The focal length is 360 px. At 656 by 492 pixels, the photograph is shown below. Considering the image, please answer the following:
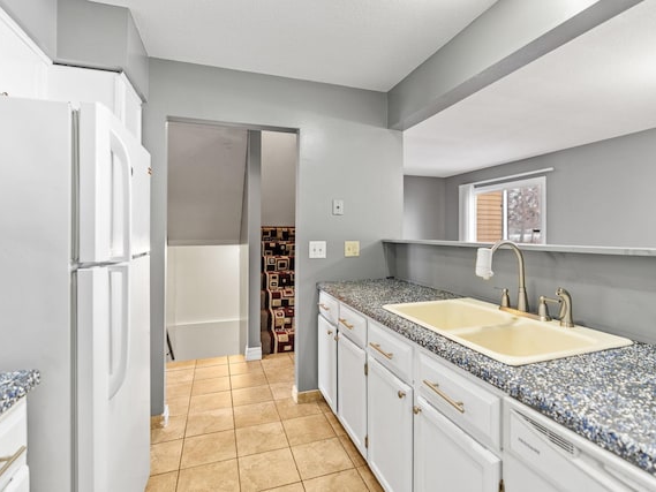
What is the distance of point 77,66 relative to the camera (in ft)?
5.93

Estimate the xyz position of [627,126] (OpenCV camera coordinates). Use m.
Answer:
(2.75, -1.10, 3.20)

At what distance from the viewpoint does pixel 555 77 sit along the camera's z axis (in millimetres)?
2279

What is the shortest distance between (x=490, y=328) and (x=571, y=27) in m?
1.22

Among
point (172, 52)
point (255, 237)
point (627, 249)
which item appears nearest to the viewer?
point (627, 249)

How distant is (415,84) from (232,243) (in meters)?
2.90

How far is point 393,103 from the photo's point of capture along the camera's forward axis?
2.59 metres

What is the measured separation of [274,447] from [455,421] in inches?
52.6

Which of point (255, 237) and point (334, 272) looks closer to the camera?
point (334, 272)

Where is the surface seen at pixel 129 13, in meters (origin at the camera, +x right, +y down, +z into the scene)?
(-0.97, -1.14, 1.81)

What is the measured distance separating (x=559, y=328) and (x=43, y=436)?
1651 millimetres

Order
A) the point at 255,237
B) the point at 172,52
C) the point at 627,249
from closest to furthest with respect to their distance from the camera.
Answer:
the point at 627,249, the point at 172,52, the point at 255,237

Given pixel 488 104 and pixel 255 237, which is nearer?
pixel 488 104

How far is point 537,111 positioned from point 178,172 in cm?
335

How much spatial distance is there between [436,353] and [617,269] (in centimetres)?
71

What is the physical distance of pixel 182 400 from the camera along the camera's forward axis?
2.61 m

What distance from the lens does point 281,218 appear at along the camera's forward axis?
13.9 feet

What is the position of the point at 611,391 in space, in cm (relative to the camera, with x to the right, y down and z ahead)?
(64, 33, 79)

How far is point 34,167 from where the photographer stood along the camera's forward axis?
1.00 meters

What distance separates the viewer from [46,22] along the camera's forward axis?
5.41 ft

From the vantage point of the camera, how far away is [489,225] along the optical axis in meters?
5.58

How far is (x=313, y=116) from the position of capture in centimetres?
250
